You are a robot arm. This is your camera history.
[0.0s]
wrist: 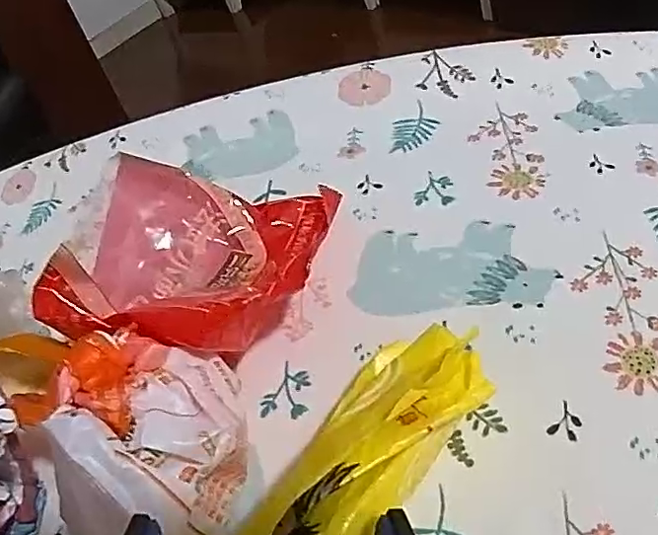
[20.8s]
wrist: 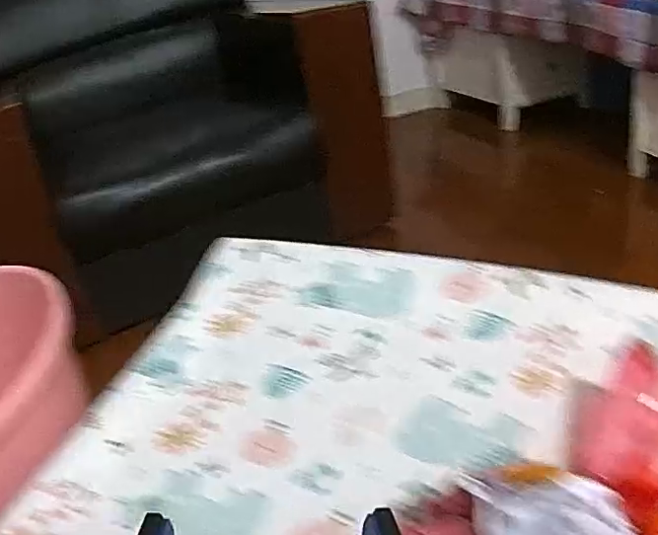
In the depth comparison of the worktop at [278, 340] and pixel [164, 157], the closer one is the worktop at [278, 340].
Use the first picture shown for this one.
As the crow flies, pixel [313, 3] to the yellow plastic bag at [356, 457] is 185.2 cm.
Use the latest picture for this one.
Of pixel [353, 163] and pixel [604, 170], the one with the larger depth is pixel [604, 170].
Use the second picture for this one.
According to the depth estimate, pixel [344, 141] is 127.3 cm from the camera.
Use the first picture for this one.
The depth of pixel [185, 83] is 155.7 cm.
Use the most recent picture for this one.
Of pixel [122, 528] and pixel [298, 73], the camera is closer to pixel [122, 528].
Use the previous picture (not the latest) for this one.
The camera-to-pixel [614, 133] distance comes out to 21.8 cm.
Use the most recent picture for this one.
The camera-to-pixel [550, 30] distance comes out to 158.6 cm.
